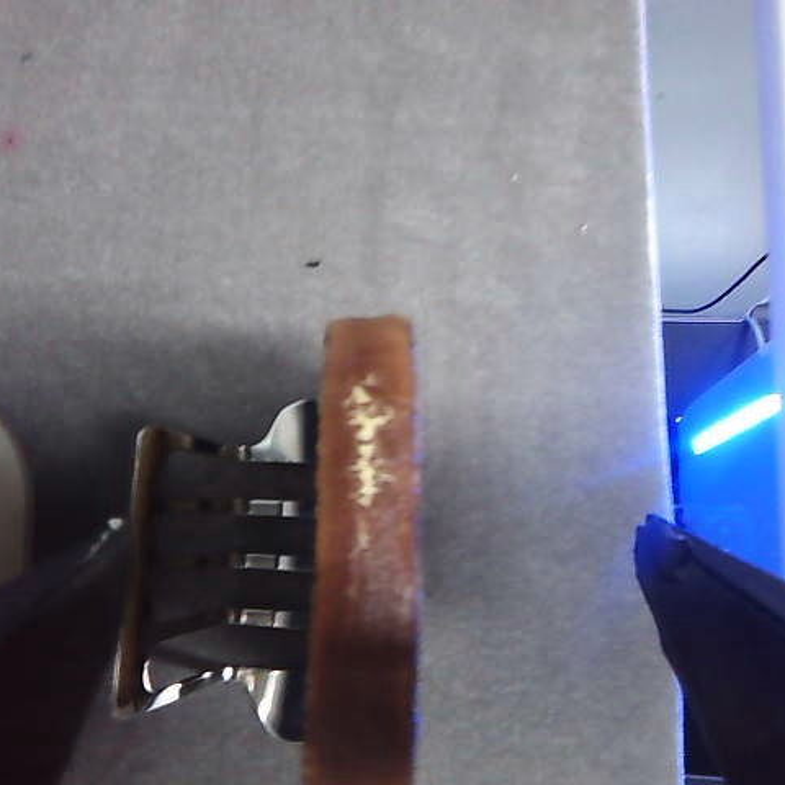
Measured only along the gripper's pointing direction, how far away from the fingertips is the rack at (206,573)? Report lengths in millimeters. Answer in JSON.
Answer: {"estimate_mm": 109}
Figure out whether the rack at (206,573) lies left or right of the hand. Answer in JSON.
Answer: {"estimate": "left"}
